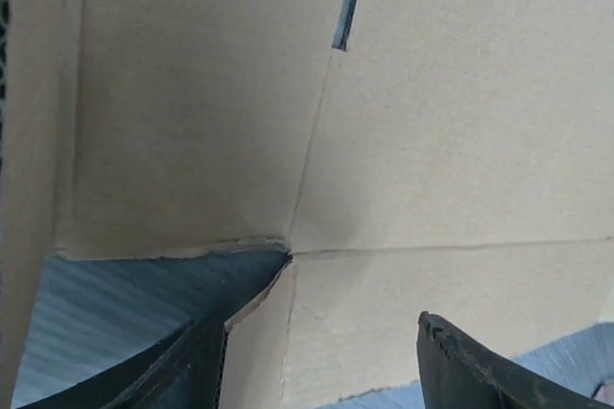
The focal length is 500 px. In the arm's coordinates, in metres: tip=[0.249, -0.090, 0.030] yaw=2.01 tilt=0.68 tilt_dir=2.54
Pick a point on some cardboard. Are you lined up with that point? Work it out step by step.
Cardboard: pixel (466, 166)
Spot straight below the gripper: (287, 295)
Error right in the image: about 0.079 m
Error up in the image: about 0.028 m
Image right, in the arm's axes = (cos(yaw), sin(yaw)) = (cos(2.01), sin(2.01)) = (-0.425, 0.905)
Image up, in the arm's axes = (-sin(yaw), cos(yaw)) = (-0.905, -0.425)
Move = error right * image right + error up * image up = 0.079 * (-0.425, 0.905) + 0.028 * (-0.905, -0.425) = (-0.059, 0.060) m
Goal = tip + move = (0.249, -0.090) + (-0.059, 0.060) = (0.190, -0.030) m
Distance to move = sqrt((-0.059)^2 + 0.060^2) = 0.084 m
Lined up (within 0.02 m)? 0.084 >= 0.02, so no
